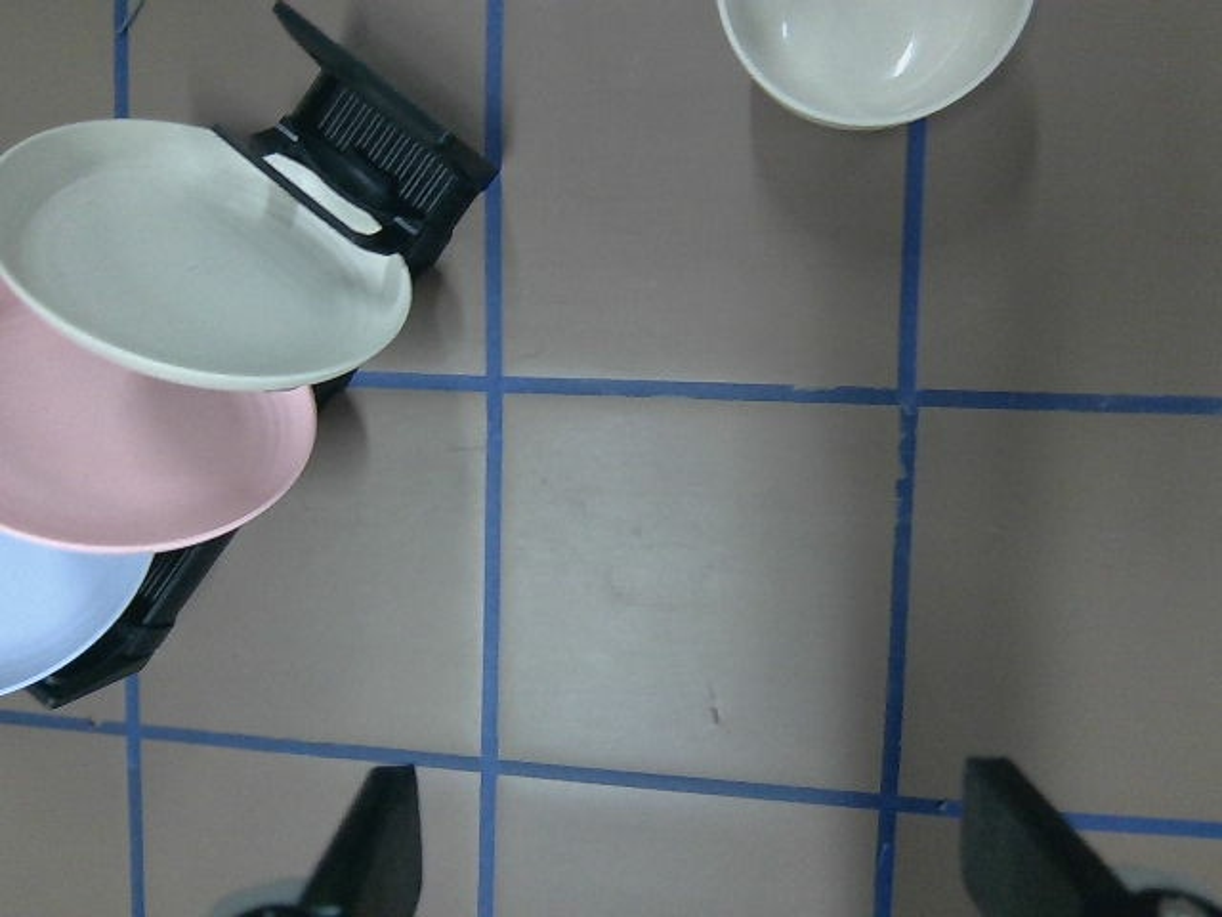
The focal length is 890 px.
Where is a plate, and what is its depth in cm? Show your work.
Location: (149, 243)
Endpoints: (12, 149), (347, 371)
Size in the image = sqrt((347 - 12)**2 + (371 - 149)**2) = 402 px
Actual size ~ 18.3 cm
Distance = focal length * actual size / size in the image = 890 * 18.3 / 402 = 40.5 cm
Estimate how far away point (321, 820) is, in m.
0.572
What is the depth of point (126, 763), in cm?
58.6
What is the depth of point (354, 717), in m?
0.562
